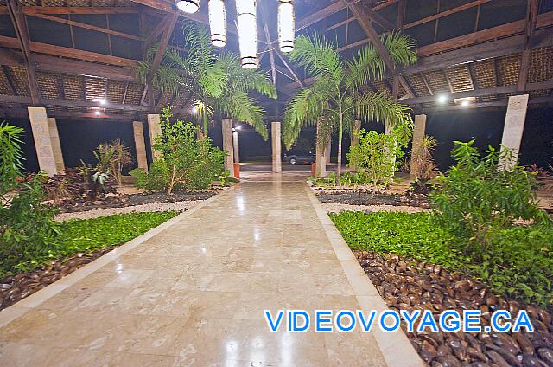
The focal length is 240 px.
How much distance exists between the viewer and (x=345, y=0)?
6.52 meters

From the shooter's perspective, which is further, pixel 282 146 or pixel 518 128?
pixel 282 146

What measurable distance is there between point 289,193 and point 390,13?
7267 mm

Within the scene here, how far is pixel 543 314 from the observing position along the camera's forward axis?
204 centimetres

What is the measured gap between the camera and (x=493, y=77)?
795 cm

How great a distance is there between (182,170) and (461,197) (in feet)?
22.7

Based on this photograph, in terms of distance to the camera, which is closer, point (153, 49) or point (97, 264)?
point (97, 264)

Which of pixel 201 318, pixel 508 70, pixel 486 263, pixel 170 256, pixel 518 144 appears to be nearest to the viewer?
pixel 201 318

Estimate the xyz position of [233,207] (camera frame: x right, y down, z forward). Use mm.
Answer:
(-1026, 570, 5758)

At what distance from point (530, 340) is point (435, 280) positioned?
0.78 metres

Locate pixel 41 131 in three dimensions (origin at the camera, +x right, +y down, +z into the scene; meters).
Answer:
(-7.45, -1.63, 7.62)

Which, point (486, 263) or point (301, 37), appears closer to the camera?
point (486, 263)

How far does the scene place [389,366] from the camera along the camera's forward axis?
1.46 m

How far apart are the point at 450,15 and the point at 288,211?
26.5 ft

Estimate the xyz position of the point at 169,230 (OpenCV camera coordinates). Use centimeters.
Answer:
(-182, 80, 409)

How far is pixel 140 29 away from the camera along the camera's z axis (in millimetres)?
9141

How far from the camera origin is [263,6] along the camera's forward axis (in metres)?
8.57

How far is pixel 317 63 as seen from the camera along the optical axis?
748 cm

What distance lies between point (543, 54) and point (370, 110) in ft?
16.6

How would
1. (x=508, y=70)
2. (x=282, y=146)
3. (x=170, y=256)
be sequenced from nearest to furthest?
(x=170, y=256), (x=508, y=70), (x=282, y=146)

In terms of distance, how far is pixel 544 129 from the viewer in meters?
10.6

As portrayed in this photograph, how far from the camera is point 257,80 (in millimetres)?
9086

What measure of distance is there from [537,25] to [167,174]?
1059 centimetres
